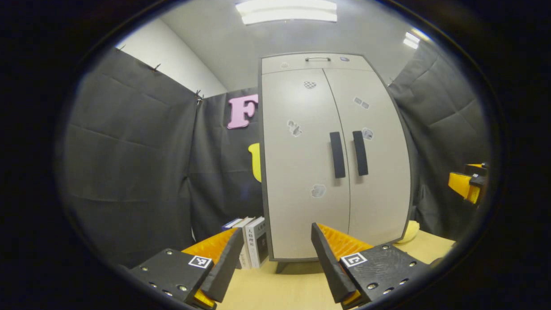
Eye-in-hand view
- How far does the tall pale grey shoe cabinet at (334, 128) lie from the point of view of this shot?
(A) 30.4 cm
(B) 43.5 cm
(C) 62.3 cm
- (B) 43.5 cm
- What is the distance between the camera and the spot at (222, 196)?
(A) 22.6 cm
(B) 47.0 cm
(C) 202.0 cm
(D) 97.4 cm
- (D) 97.4 cm
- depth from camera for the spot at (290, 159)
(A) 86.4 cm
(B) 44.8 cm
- (B) 44.8 cm
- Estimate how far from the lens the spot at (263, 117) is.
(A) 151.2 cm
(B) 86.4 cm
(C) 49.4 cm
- (C) 49.4 cm
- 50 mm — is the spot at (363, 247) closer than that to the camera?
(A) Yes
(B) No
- (B) No
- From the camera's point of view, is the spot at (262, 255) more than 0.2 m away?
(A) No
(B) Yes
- (B) Yes
